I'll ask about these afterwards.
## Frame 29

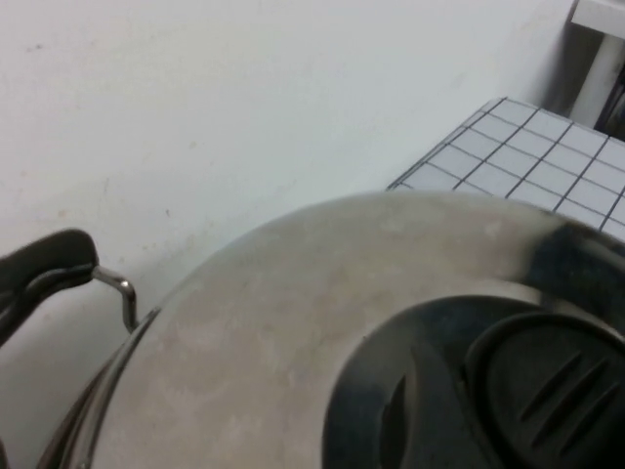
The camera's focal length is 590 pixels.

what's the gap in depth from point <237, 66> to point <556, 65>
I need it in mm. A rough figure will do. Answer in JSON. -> {"value_mm": 553}
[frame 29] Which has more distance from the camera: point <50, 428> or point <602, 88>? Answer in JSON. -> {"value": "point <602, 88>"}
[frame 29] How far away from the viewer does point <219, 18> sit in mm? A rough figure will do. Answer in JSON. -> {"value_mm": 256}
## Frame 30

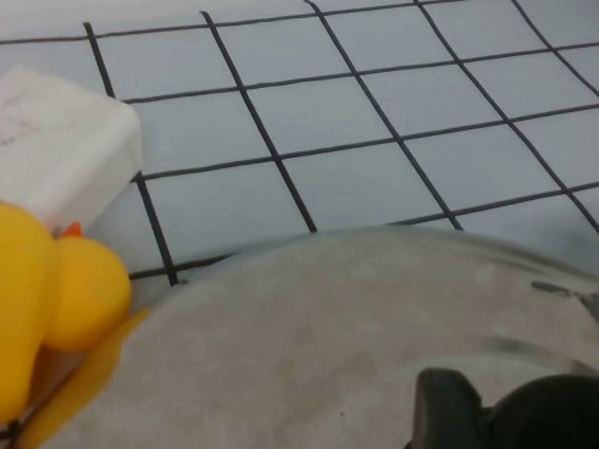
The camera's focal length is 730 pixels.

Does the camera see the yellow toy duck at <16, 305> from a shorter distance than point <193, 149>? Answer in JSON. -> {"value": true}
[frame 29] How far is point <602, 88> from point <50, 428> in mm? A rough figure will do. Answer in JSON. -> {"value_mm": 879}
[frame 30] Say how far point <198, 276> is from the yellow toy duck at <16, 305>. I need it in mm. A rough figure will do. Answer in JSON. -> {"value_mm": 64}
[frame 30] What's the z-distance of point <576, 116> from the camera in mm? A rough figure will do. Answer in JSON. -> {"value_mm": 344}
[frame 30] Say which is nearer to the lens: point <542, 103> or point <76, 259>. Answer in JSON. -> {"value": "point <76, 259>"}
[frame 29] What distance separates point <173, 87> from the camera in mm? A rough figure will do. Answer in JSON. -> {"value_mm": 250}
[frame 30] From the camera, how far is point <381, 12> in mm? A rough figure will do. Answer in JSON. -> {"value_mm": 391}
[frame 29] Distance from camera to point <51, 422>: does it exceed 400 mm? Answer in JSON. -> {"value": false}
